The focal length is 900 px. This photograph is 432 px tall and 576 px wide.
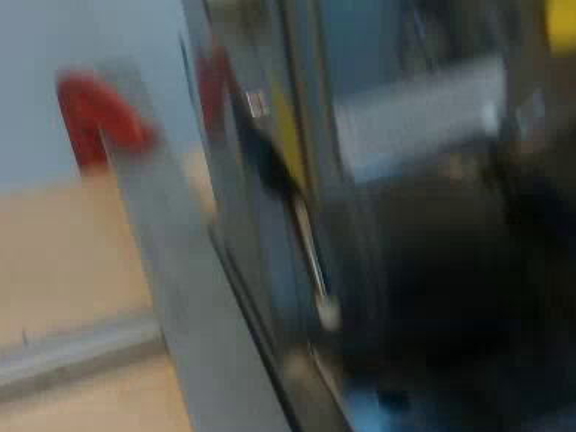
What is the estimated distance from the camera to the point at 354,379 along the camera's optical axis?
0.503 metres

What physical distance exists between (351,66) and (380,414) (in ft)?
0.736

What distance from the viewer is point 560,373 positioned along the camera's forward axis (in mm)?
487

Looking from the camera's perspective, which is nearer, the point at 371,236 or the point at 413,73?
the point at 413,73

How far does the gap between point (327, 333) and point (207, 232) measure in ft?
0.529

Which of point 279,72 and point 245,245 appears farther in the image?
point 245,245

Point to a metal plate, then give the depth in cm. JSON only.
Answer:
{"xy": [201, 346], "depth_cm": 55.4}

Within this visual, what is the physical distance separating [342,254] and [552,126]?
0.170 m

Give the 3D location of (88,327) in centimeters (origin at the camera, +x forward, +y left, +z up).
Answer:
(62.3, 13.5, -7.6)

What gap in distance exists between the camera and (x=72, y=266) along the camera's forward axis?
2.390ft

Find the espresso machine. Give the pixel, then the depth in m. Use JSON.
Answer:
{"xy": [474, 138], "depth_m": 0.355}

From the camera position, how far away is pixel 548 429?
45.6 cm

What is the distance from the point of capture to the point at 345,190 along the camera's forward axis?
0.351 meters

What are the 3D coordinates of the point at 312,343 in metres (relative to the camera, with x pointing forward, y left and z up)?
(0.531, -0.014, -0.076)

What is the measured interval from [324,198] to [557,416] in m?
0.205

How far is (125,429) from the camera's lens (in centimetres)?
57.4

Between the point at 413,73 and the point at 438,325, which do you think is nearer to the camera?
the point at 413,73

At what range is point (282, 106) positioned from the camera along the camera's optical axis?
349mm

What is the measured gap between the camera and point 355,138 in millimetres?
339
